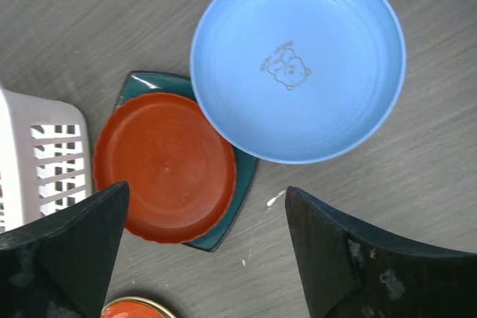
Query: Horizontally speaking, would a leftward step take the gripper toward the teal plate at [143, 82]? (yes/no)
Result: yes
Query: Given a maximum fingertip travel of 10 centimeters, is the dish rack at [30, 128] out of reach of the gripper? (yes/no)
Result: yes
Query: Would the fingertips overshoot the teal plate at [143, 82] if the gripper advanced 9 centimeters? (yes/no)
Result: no
